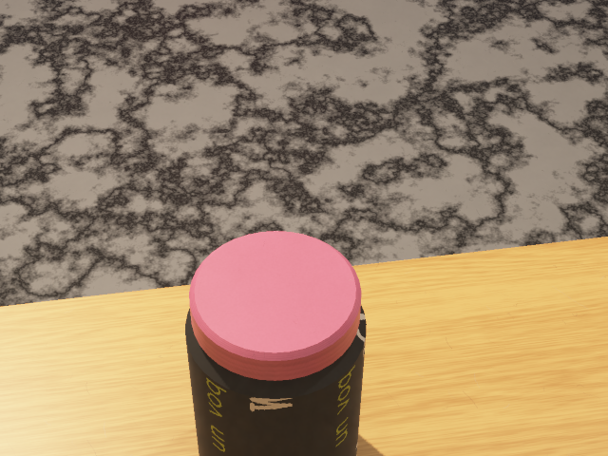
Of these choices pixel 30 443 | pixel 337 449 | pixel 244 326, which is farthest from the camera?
pixel 30 443

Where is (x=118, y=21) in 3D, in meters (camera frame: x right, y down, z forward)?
(-0.307, -0.341, 1.747)

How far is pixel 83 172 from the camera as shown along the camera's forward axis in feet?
4.878

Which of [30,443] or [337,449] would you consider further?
[30,443]

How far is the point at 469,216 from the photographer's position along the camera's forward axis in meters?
1.431

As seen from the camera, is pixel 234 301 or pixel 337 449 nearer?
pixel 234 301

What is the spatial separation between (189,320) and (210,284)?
20mm

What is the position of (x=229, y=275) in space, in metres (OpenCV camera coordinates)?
(-0.027, 0.017, 0.382)

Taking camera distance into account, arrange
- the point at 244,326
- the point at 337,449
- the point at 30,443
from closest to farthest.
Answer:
the point at 244,326, the point at 337,449, the point at 30,443

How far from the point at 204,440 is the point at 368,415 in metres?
0.088

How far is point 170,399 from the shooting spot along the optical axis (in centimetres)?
47.6

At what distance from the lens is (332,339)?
1.190 ft

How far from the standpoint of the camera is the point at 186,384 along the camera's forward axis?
0.482 m

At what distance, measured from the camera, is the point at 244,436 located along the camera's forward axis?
388mm

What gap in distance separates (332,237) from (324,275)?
102.0cm

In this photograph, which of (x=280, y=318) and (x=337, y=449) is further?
(x=337, y=449)

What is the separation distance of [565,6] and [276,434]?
1543 millimetres

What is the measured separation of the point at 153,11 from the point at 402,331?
1361 millimetres

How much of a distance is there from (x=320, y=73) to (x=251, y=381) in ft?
4.321

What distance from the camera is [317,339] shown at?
0.361 metres

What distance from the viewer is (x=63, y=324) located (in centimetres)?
50.6

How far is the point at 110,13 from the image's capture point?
176.3cm

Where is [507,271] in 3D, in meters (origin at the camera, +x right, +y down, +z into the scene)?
(0.103, 0.022, 0.533)
